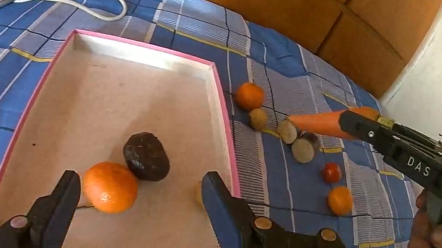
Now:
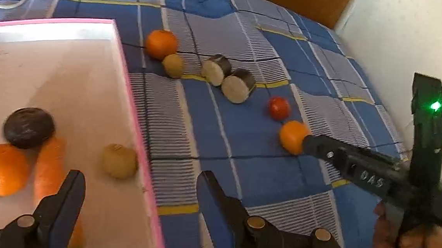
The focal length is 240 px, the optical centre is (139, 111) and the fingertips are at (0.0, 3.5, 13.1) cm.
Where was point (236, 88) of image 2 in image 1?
[303, 149]
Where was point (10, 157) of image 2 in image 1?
[125, 179]
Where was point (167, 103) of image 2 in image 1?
[249, 152]
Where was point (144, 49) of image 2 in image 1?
[232, 96]
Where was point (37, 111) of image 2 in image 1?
[154, 138]
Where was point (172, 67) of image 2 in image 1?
[257, 120]
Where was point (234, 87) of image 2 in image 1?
[302, 148]
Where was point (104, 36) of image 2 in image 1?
[202, 76]
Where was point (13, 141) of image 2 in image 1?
[132, 164]
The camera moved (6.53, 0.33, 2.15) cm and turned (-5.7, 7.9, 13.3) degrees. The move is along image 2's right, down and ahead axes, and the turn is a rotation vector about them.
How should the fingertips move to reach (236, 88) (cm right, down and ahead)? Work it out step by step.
Same point in image 1: (303, 149)
Lens distortion: too large to triangulate
Depth by eye ≈ 25.2 cm
Right of the camera ≈ 10.8 cm
Down from the camera ≈ -2.6 cm
From the fingertips = (right, down, depth) - fingertips = (10.8, -2.6, 25.2) - (0.0, 3.5, 13.1) = (10.8, -6.1, 12.1) cm
Would closing now pinch that exact spot? no
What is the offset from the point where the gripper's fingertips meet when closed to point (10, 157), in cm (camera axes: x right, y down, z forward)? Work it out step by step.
Same point in image 1: (125, 179)
Lens distortion: too large to triangulate
Depth by eye ≈ 14.7 cm
Right of the camera ≈ -9.0 cm
Down from the camera ≈ 3.2 cm
From the fingertips = (right, down, depth) - fingertips = (-9.0, 3.2, 14.7) - (0.0, 3.5, 13.1) = (-9.0, -0.3, 1.6) cm
Would closing now pinch that exact spot? no
